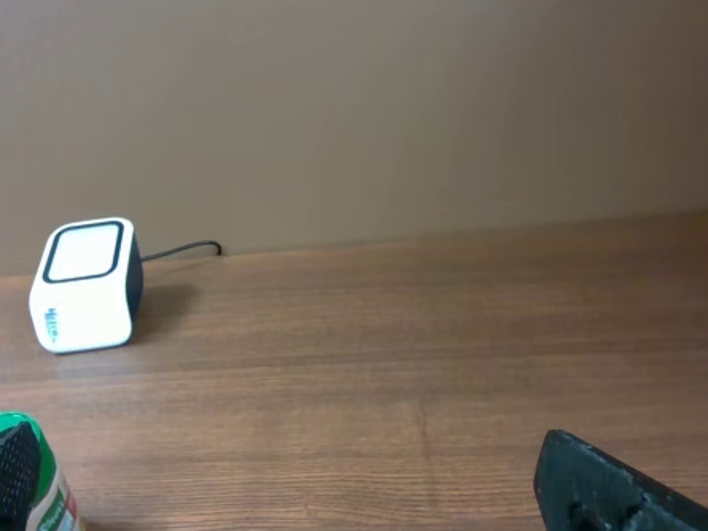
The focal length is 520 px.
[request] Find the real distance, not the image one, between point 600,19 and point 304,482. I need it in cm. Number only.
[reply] 53.6
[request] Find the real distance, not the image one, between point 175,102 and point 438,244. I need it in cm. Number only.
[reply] 34.3
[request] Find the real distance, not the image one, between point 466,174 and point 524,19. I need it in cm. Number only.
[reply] 16.8
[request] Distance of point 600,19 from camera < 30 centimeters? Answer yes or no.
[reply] no
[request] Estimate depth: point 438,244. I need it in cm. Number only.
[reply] 63.1
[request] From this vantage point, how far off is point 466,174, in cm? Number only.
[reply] 62.2
